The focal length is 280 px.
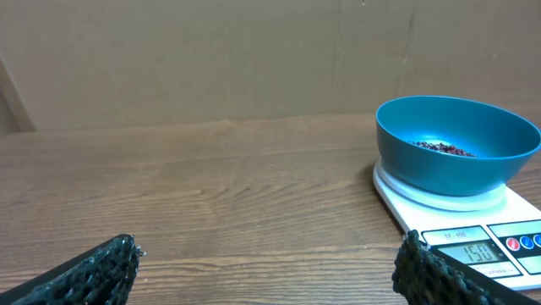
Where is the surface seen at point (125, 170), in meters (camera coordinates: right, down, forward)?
(-0.244, 0.029, 0.456)

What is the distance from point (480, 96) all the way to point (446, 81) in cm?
10.0

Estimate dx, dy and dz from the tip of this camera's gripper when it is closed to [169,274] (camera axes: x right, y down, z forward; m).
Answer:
(-0.105, 0.091, 0.188)

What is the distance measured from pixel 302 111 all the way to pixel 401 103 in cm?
26.0

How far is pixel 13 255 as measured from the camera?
0.313 m

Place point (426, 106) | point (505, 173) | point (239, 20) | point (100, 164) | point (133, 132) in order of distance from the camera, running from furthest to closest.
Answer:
point (133, 132), point (239, 20), point (100, 164), point (426, 106), point (505, 173)

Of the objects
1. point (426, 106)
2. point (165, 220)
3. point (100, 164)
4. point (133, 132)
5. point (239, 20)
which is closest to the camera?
point (165, 220)

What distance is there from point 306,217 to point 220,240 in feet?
0.355

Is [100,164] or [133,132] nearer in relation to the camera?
[100,164]

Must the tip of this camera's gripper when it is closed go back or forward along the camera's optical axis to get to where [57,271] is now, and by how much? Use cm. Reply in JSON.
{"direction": "back", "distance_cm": 3.0}

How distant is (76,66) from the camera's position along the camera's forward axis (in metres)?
0.540

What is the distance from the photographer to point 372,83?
59.4cm

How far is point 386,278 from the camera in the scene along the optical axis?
267 mm

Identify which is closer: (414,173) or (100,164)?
(414,173)

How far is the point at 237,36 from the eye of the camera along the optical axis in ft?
1.738

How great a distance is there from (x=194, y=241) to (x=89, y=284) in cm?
25.9

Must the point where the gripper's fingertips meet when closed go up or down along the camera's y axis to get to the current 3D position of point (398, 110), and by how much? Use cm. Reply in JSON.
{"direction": "up", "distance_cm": 9.5}

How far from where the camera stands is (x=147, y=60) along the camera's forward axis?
21.36 inches

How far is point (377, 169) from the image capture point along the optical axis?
0.376 m

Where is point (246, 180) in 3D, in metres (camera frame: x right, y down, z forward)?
(-0.039, 0.041, 0.417)

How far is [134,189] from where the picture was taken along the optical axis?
0.411 meters

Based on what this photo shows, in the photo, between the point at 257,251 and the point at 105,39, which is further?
the point at 105,39

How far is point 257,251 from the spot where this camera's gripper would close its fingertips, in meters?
0.222

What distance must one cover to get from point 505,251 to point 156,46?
0.605 meters

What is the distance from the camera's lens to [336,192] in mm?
382

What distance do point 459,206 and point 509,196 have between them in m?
0.080

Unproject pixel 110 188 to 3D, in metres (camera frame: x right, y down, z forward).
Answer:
(-0.246, 0.053, 0.416)
